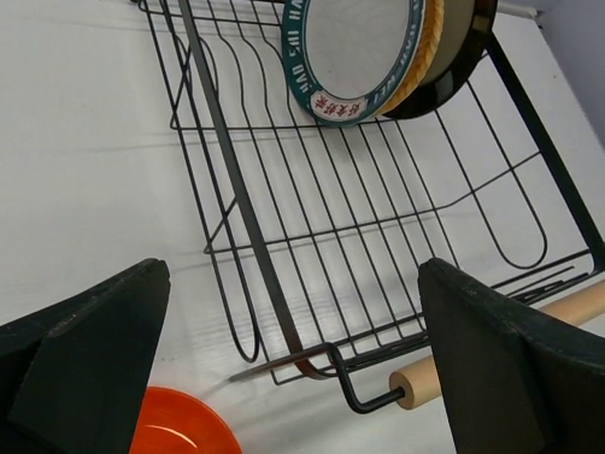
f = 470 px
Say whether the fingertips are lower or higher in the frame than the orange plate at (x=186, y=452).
Higher
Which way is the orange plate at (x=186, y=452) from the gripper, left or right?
Left
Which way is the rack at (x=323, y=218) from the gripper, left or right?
Right
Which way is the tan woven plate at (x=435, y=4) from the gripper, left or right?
Right
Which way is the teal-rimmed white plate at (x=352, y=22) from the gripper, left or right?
Right
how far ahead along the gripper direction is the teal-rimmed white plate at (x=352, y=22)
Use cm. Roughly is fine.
35cm
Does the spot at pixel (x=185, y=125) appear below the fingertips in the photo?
No
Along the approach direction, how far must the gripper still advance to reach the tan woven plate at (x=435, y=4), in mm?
327mm
